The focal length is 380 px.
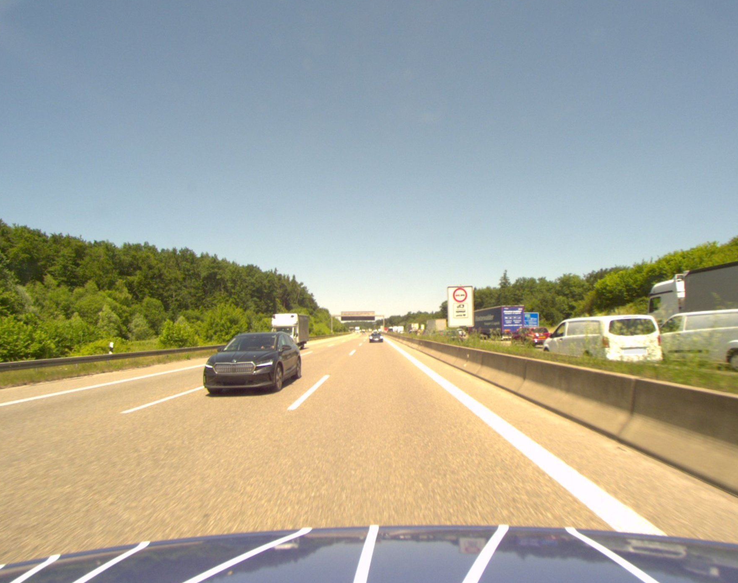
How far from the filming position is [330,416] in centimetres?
735

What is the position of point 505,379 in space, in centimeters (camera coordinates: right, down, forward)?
(343, 222, 935)

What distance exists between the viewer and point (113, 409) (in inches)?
346

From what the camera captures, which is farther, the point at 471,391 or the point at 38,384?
the point at 38,384

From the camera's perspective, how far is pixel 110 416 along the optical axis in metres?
8.10

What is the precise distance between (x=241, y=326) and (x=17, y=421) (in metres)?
39.1

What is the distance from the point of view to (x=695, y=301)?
705 inches

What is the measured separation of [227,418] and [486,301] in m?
14.2

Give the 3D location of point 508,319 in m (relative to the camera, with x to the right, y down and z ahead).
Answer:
(15.67, 3.25, 42.61)

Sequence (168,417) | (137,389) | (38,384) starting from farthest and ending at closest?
(38,384) → (137,389) → (168,417)

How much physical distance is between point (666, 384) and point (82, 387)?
16.4m

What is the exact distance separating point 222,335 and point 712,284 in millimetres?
43077

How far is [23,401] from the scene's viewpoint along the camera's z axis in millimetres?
10407

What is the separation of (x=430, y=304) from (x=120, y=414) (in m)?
14.1

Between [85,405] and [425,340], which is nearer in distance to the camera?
[85,405]

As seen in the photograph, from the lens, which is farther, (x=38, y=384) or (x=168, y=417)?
(x=38, y=384)

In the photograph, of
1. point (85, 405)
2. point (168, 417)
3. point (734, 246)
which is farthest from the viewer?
point (734, 246)

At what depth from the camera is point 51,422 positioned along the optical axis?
764 cm

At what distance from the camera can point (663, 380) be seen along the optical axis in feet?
18.2

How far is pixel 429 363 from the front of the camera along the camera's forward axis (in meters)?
18.5

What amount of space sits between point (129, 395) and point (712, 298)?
22869mm

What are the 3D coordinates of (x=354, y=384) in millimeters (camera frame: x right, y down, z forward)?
(-436, 2913, 11669)

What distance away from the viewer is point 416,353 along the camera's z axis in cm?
2589
